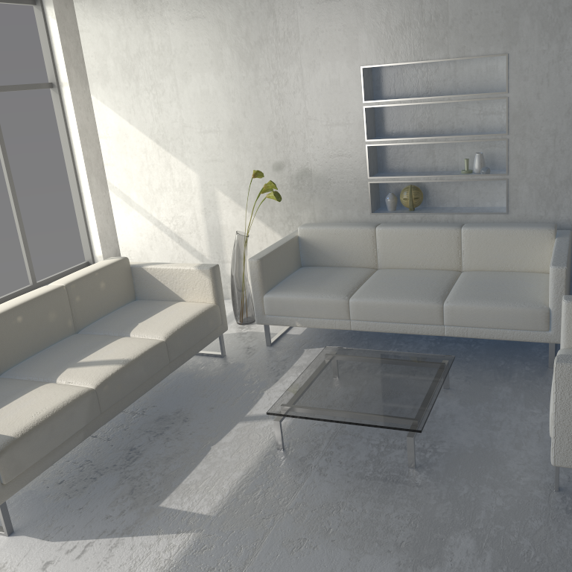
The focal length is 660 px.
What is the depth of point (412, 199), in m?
4.53
